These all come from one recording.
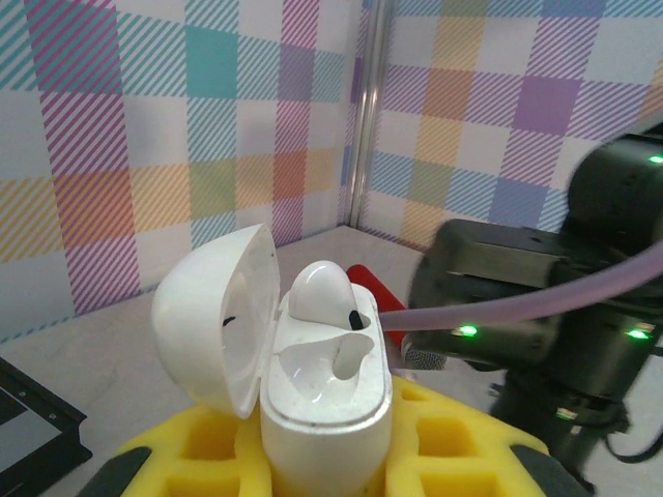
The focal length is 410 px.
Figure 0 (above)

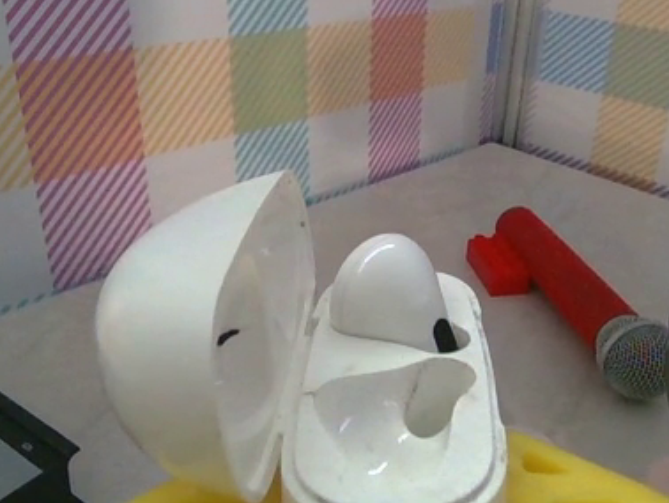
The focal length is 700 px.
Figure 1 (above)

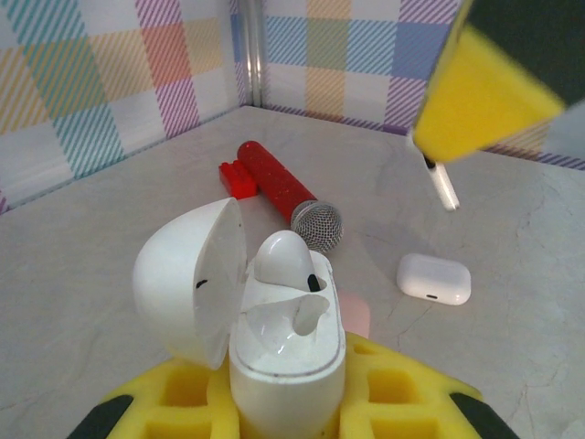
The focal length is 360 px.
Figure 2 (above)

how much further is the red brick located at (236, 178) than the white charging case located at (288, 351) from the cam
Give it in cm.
38.7 cm
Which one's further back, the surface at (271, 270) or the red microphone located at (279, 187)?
the red microphone located at (279, 187)
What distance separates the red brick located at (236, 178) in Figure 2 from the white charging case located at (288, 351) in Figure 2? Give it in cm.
39.9 cm
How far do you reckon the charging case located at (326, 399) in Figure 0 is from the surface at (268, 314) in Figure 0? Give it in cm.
2.8 cm
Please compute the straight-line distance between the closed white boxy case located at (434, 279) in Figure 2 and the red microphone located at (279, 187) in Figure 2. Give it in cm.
18.7 cm
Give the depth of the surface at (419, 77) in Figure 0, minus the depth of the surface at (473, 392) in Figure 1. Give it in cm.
73.2 cm
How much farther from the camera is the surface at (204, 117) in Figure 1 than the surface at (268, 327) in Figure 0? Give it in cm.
52.1 cm
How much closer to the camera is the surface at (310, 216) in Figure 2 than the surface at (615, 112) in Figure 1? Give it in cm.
48.5 cm
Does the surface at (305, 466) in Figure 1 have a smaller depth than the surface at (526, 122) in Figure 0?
yes
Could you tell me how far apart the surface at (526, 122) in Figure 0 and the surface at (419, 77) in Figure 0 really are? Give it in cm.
22.6 cm
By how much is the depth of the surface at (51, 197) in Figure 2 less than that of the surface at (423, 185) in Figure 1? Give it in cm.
28.6 cm
